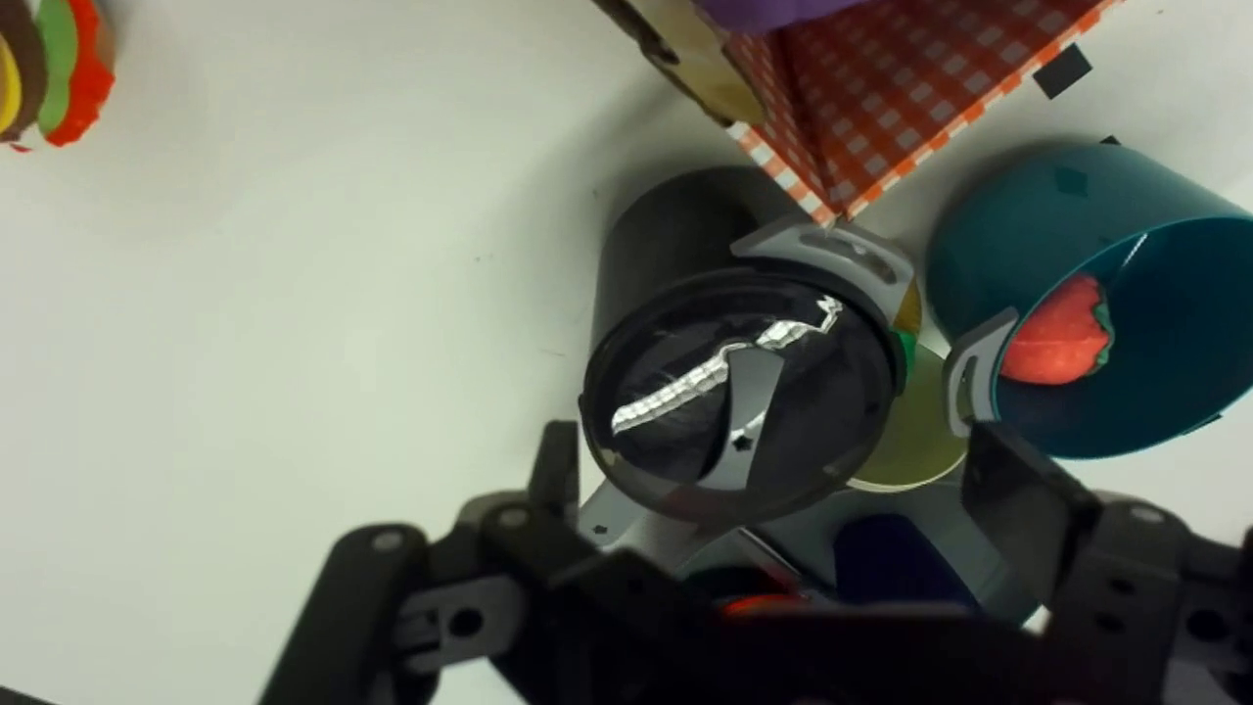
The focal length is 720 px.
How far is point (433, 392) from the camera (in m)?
0.366
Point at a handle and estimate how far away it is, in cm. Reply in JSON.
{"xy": [976, 349], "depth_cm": 26.2}
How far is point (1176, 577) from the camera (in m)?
0.094
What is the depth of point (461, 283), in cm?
32.8
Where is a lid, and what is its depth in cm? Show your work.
Position in the image: (741, 383)
Endpoints: (596, 458), (882, 335)
Apparent size = √((882 − 596)² + (458 − 335)²) = 311 px
Actual size ≈ 11.1 cm
Distance = focal length × actual size ÷ apparent size = 720 × 11.1 ÷ 311 = 25.7 cm
